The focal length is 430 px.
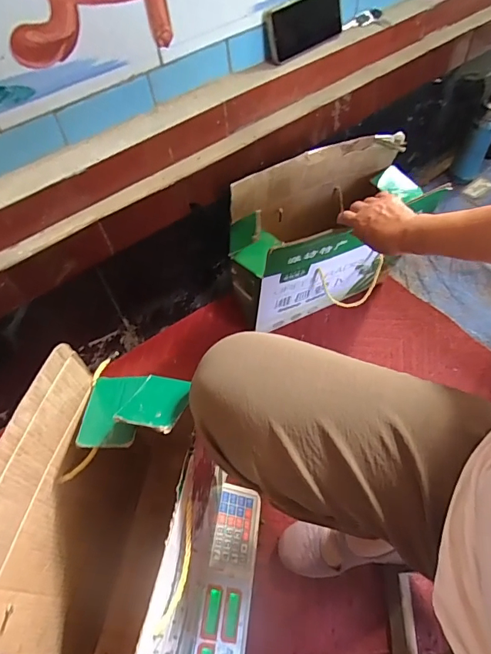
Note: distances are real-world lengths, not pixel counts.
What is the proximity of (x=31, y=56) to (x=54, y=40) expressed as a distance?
3.4cm

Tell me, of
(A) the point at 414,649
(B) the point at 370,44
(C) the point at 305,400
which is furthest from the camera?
(B) the point at 370,44

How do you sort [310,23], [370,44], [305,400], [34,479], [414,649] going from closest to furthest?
1. [305,400]
2. [34,479]
3. [414,649]
4. [310,23]
5. [370,44]

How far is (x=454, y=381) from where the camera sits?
0.862 meters

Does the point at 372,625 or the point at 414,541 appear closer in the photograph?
the point at 414,541

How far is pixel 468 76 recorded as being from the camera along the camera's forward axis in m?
1.153

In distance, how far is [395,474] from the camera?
0.402 metres

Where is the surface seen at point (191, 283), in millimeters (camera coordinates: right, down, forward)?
(-114, -91, 910)

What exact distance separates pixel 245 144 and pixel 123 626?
74.7 centimetres

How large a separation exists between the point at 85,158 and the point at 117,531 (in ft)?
1.840

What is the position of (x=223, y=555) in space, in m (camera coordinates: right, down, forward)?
(-0.034, 0.357, 0.674)

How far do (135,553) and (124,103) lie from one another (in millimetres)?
679

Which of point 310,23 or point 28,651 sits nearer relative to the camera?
point 28,651

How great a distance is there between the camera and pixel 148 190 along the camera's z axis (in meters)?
0.678

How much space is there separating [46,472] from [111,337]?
0.429 metres

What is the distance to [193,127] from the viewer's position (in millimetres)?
665

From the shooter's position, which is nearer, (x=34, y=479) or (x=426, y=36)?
(x=34, y=479)

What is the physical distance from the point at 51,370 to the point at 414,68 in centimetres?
86.4

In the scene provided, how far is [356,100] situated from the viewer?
0.803 meters

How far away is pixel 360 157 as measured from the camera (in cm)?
77.4

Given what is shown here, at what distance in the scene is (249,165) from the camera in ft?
2.544

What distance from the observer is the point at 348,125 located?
0.855 m

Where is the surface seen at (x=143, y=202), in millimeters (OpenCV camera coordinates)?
(-155, -189, 657)
